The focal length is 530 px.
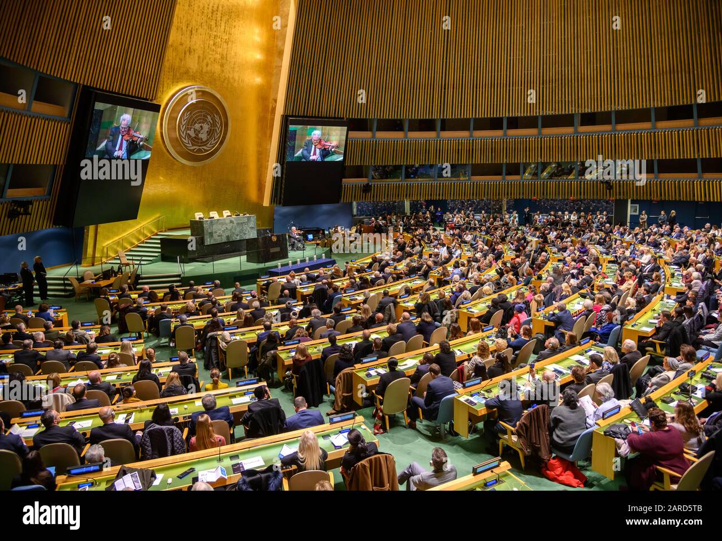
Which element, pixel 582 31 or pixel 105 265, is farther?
pixel 582 31

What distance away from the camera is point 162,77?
20.5 m

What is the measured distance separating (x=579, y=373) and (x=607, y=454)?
1158 mm

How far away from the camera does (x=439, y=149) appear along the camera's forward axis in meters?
27.8

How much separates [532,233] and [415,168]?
731cm

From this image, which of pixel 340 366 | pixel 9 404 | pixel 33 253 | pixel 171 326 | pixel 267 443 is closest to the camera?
pixel 267 443

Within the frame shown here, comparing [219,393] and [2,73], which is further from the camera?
[2,73]

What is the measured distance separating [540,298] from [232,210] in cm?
1653

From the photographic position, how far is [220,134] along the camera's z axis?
77.1ft

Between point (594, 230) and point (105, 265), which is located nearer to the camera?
point (105, 265)

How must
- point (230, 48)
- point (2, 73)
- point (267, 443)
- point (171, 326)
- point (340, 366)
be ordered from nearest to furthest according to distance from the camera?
point (267, 443) < point (340, 366) < point (171, 326) < point (2, 73) < point (230, 48)

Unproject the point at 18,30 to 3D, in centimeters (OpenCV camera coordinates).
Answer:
(-829, -582, 1278)

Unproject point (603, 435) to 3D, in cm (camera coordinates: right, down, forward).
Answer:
(268, 182, 581)

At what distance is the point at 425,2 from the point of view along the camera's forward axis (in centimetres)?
2573

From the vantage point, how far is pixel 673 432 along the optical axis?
207 inches

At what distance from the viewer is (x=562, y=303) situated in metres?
11.0

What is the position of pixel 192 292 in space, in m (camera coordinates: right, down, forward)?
(-4.49, 0.60, 14.10)

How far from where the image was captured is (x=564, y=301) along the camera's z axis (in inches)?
454

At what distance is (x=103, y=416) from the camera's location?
5902 mm

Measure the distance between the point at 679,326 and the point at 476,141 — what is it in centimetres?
1992

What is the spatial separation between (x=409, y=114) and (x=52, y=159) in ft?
55.0

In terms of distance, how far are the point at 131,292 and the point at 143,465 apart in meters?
11.2

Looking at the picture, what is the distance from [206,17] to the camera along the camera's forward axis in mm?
21470
